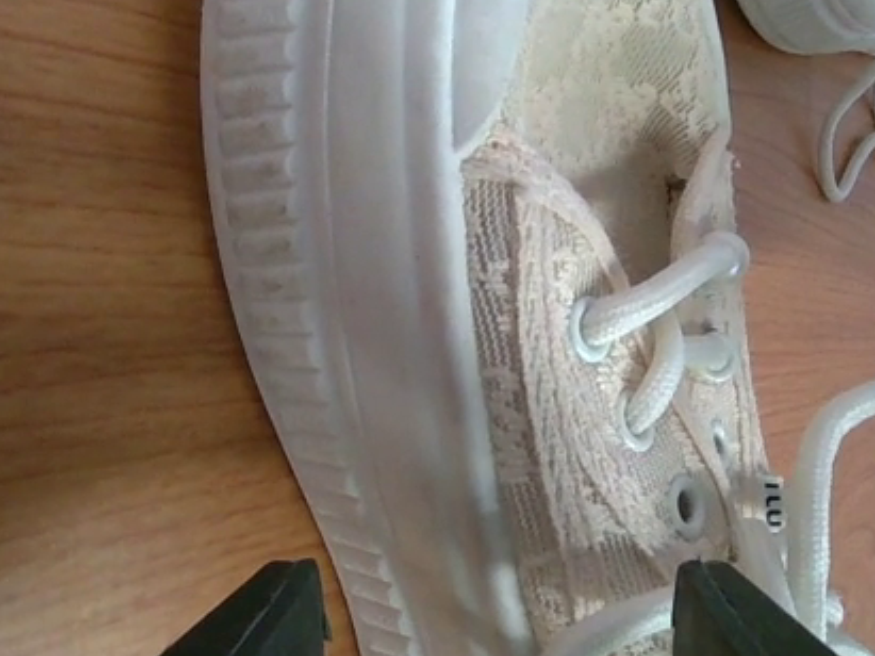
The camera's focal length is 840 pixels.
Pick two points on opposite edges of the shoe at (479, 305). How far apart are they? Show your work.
True span ≈ 8.3 cm
Edges: (244, 337), (744, 271)
Span in pixels = √((744 − 244)² + (337 − 271)²) = 504 px
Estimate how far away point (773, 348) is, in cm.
28.3
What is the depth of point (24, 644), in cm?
10.4
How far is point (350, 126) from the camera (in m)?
0.103
